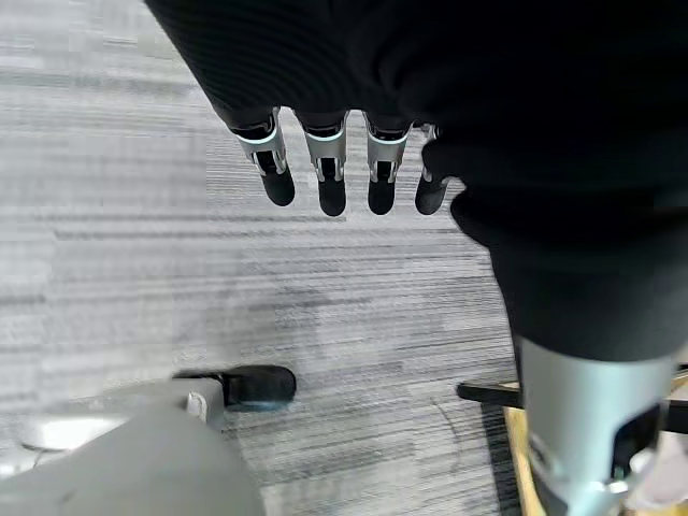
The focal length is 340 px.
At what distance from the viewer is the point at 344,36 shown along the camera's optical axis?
0.201ft

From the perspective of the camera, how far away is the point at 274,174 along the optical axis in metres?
0.162

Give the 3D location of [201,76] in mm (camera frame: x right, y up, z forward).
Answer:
(-36, 48, 81)

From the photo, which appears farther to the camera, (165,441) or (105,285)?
(105,285)

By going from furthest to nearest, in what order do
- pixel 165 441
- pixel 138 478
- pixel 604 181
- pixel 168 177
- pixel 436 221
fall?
pixel 436 221
pixel 168 177
pixel 165 441
pixel 138 478
pixel 604 181

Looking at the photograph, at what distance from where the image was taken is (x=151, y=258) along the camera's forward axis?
1.697ft

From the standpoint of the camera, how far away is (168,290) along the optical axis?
0.512 meters

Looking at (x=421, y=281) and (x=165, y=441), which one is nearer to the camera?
(x=165, y=441)

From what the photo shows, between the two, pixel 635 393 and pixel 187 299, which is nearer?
pixel 635 393

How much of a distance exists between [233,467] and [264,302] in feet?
1.170

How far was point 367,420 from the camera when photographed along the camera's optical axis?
0.535m

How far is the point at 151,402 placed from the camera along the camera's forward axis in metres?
0.268

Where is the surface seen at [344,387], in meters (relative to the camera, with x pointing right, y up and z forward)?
(-0.011, -0.177, 0.539)

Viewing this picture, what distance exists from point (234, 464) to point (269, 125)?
0.620 feet

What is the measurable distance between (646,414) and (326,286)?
51.8cm

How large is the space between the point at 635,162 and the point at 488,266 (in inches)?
26.00

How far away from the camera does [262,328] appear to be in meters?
0.531

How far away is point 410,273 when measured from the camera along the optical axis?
0.617 meters

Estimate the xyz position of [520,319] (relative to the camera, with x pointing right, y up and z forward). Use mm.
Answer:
(34, -9, 68)

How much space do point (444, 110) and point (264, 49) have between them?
1.58 inches

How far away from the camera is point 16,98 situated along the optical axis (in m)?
0.526

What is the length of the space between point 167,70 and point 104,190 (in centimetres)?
25.2

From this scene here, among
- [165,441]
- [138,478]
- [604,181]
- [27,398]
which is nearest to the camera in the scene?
[604,181]
